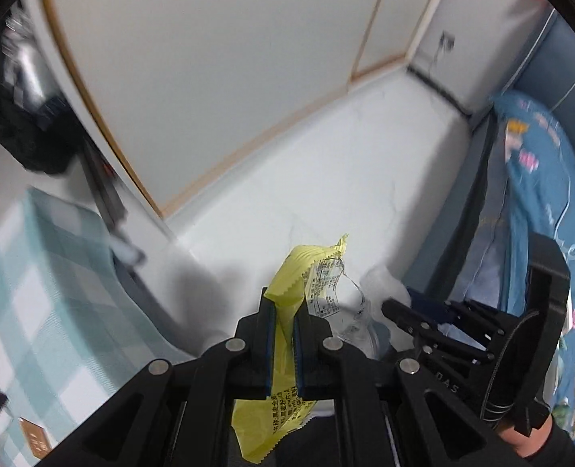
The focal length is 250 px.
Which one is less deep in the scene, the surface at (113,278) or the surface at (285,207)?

the surface at (113,278)

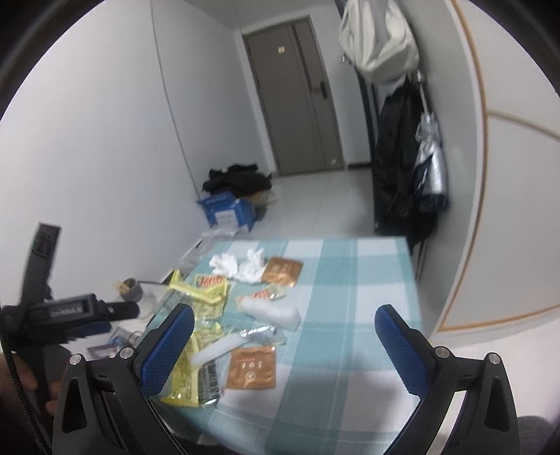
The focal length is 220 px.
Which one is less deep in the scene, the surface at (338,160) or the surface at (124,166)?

the surface at (124,166)

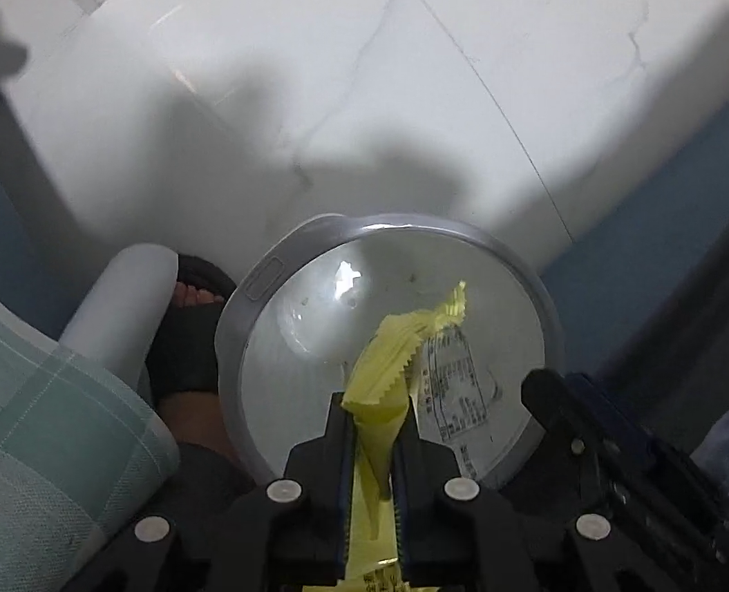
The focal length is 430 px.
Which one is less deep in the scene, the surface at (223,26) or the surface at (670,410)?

the surface at (670,410)

